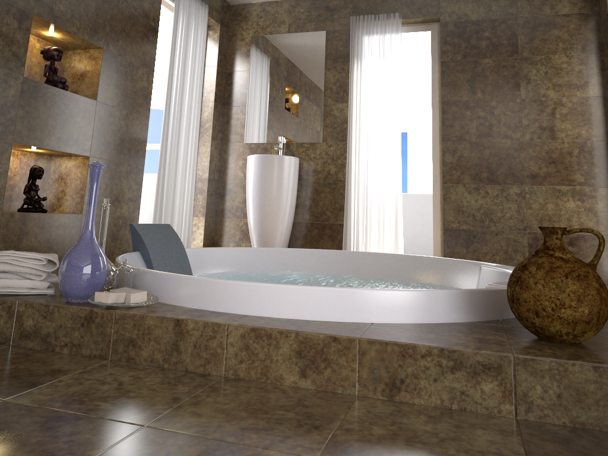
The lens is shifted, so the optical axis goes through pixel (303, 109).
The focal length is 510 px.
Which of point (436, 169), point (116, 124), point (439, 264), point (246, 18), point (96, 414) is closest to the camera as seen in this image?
point (96, 414)

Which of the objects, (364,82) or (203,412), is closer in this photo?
(203,412)

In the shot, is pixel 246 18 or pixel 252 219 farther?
pixel 246 18

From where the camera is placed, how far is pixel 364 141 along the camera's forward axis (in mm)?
4504

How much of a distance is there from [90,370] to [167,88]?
2.92 m

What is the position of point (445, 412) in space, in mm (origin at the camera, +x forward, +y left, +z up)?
(1079, -297, -637)

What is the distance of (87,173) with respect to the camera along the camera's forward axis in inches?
126

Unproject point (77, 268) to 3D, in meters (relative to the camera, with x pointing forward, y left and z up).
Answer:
(1.47, 0.65, -0.46)

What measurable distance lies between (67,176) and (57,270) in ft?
1.92

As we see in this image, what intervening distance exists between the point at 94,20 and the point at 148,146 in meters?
1.81

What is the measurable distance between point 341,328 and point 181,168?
3110 mm

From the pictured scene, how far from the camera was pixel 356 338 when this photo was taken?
3.91 feet

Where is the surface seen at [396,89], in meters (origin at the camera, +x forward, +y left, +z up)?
(4.52, -0.82, 0.18)

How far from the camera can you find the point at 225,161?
16.1ft

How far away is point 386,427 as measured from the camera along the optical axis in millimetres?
992

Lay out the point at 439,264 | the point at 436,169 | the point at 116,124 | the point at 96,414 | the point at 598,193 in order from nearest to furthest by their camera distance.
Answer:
the point at 96,414 → the point at 439,264 → the point at 116,124 → the point at 598,193 → the point at 436,169

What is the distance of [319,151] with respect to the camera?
4.65 m

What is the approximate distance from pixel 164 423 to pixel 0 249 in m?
2.07

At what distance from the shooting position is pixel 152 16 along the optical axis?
154 inches

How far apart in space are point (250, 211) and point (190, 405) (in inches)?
129

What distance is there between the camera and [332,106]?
4708 millimetres

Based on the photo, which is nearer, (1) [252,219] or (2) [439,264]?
(2) [439,264]

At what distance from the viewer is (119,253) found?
3.48 m
